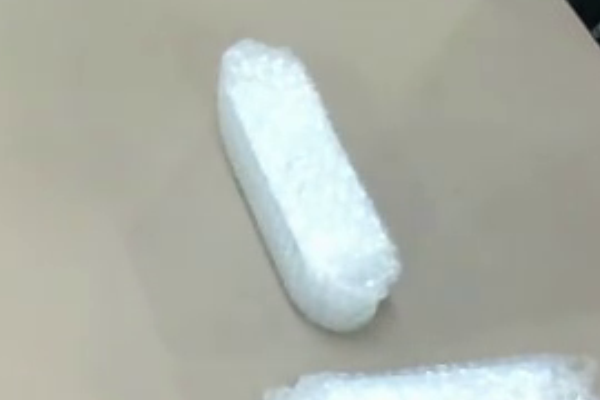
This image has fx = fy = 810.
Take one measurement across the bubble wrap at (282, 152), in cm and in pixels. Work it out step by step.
Physical size ≈ 18.1 cm
Endpoints: (231, 47), (366, 322)
Apparent size = √((366 − 231)² + (322 − 47)²) = 306 px
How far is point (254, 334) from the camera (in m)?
0.483
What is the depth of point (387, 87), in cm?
56.5
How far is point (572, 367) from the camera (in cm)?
41.8
